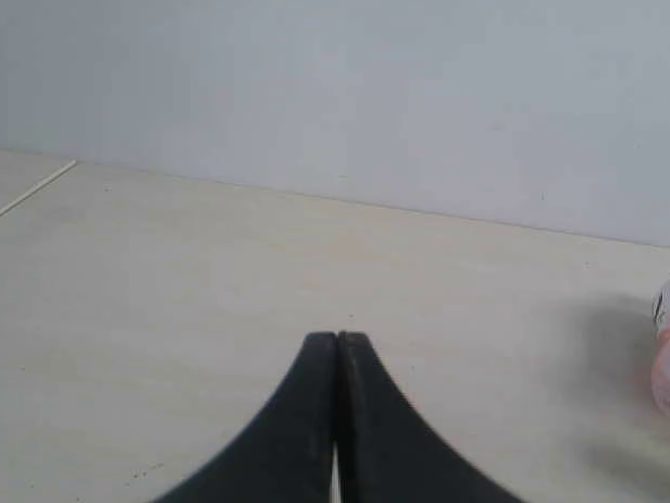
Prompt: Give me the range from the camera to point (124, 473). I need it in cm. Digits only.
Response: 32

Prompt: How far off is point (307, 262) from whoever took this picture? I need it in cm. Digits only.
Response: 55

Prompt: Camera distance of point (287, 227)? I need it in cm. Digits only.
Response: 61

